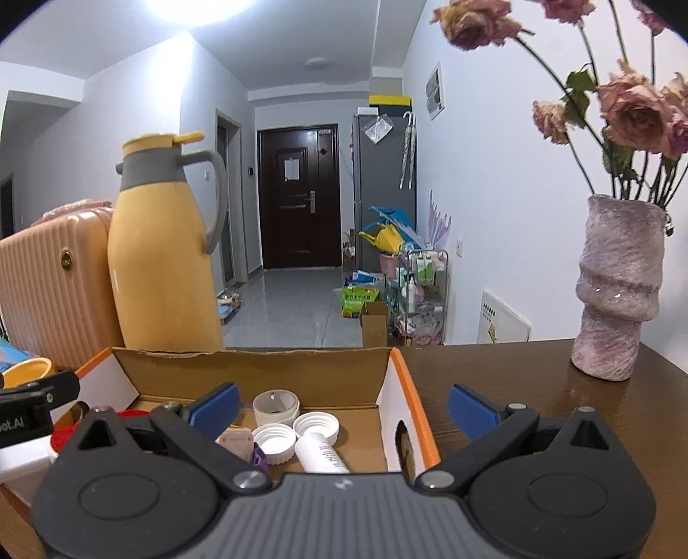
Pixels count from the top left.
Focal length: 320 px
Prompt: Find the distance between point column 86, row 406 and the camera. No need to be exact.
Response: 0.2 meters

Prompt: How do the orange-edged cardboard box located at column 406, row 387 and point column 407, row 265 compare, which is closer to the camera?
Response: the orange-edged cardboard box located at column 406, row 387

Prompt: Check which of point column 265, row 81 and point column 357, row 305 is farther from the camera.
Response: point column 265, row 81

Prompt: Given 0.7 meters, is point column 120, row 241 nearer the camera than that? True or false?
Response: true

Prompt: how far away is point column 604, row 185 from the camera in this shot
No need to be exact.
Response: 0.5 meters

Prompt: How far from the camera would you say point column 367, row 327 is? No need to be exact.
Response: 2.0 meters

